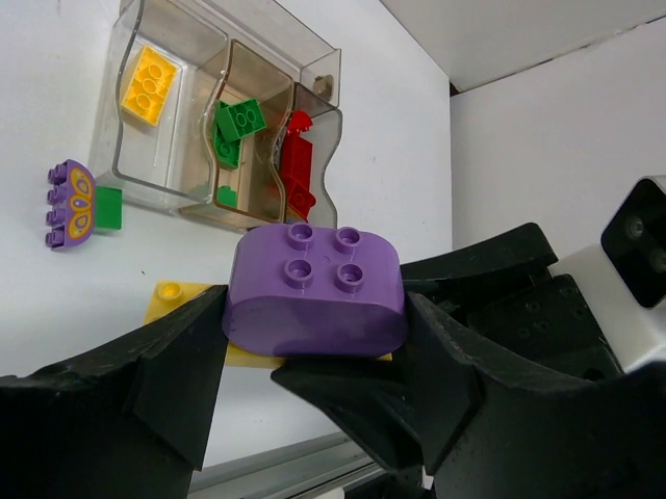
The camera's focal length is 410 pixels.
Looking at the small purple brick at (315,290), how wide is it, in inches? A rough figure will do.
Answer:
2 in
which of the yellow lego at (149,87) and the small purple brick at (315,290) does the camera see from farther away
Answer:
the yellow lego
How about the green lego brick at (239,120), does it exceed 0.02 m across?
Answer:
yep
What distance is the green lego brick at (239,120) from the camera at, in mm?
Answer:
406 mm
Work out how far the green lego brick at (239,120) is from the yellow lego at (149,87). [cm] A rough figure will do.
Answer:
9 cm
